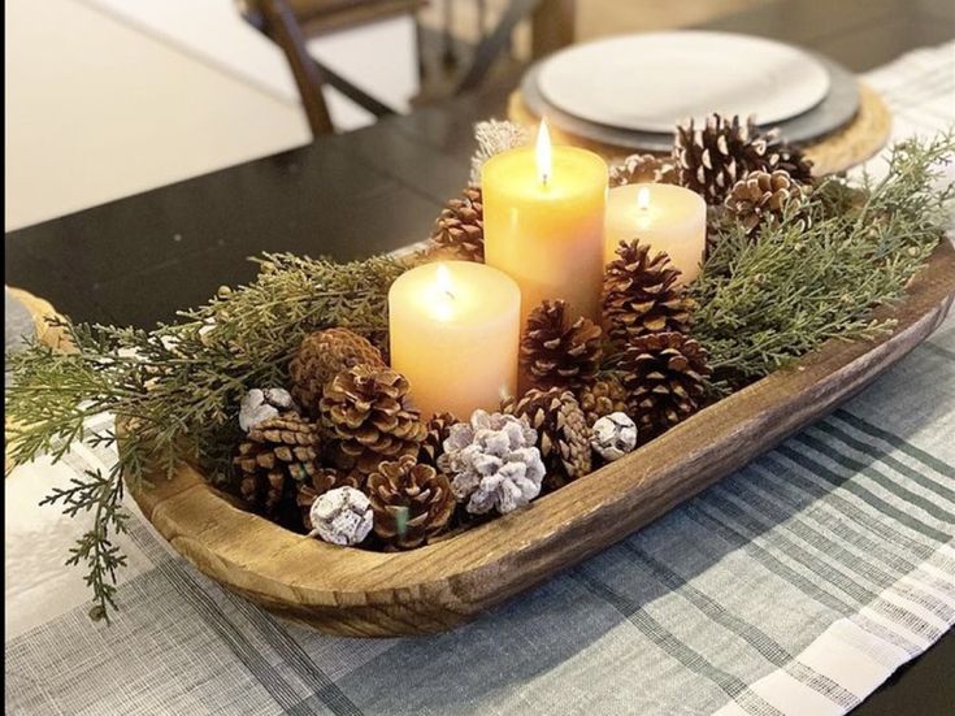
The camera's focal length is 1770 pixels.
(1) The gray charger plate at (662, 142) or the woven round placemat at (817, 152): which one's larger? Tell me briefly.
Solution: The woven round placemat.
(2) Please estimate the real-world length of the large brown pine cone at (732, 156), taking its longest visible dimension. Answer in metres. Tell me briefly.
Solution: Around 0.1 meters, longest side.
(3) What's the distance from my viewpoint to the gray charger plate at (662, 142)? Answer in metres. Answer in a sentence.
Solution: That's 1.5 meters.
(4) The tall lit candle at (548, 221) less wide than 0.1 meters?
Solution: Yep
